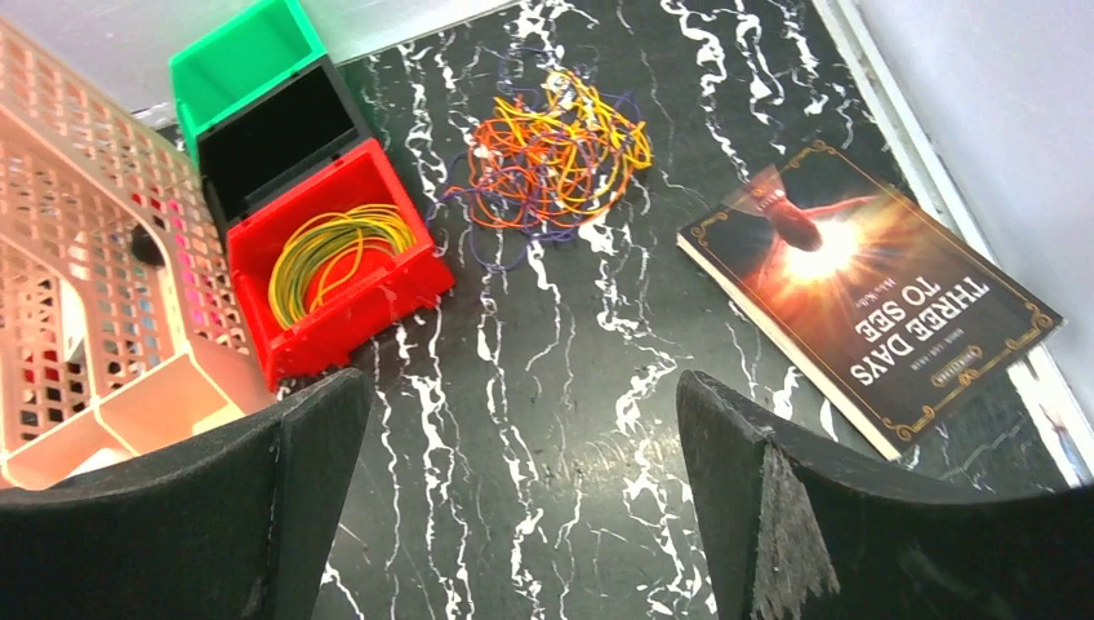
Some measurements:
Q1. If the book stays put and the coil is nudged so they separate, which way is the coil nudged, left or right, as the camera sees it? Format: JSON
A1. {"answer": "left"}

Q2. Which sideways nudge to the book is the risky one with the coil nearby, left or right from the camera's view? Format: JSON
A2. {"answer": "left"}

